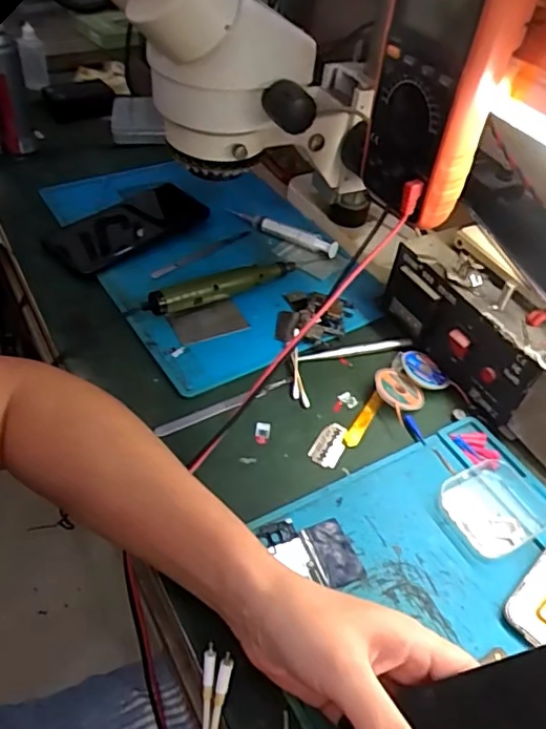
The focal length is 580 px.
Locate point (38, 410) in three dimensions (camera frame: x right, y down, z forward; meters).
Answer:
(-0.151, 0.029, 0.375)

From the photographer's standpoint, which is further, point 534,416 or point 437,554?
point 534,416

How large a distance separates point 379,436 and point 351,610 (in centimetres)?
19.3

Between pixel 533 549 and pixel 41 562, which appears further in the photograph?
pixel 41 562

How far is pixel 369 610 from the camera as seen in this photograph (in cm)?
29.8

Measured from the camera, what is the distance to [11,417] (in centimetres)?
37.2

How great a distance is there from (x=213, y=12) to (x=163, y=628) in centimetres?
46.8

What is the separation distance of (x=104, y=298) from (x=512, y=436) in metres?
0.37

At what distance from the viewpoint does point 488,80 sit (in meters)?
0.37

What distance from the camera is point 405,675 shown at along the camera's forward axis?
0.956 ft

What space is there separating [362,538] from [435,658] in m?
0.12

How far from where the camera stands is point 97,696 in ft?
1.76

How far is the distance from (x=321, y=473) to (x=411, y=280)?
19.1 centimetres

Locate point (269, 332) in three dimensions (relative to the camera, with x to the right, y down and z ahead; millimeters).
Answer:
(-3, -30, 538)

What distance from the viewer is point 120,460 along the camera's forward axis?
14.12 inches

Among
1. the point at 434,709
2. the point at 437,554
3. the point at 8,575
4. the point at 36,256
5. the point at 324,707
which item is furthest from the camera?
the point at 8,575

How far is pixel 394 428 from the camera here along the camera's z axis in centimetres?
47.5

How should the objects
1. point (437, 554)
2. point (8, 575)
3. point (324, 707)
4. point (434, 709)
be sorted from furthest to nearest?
point (8, 575)
point (437, 554)
point (324, 707)
point (434, 709)

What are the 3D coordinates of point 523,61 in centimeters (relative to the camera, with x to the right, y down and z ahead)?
(16.1, -19.4, 37.4)

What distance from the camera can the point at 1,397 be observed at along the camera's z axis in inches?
14.75

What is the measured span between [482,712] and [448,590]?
0.11 metres

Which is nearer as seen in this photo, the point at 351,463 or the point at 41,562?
the point at 351,463

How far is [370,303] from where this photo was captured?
1.903ft
